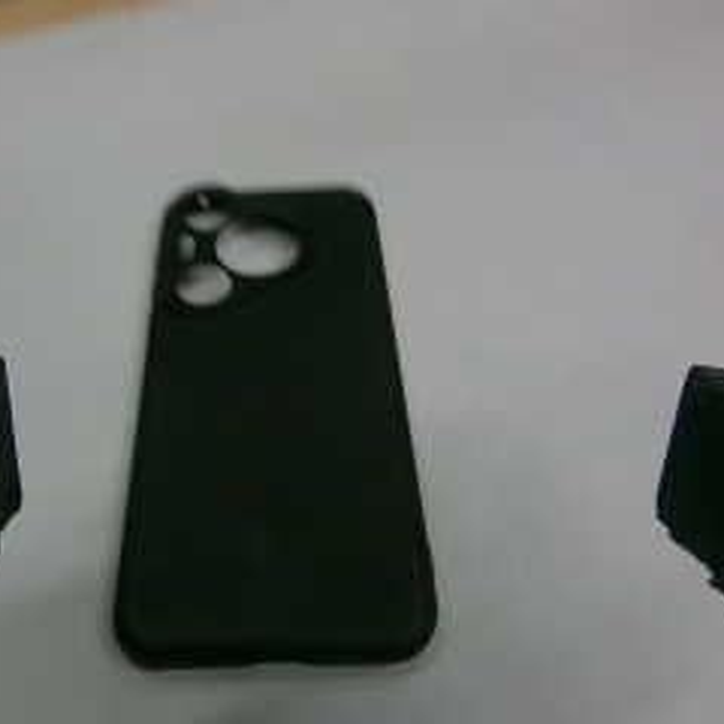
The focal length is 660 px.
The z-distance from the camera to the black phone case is 17.8cm.
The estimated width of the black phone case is 7.6cm.
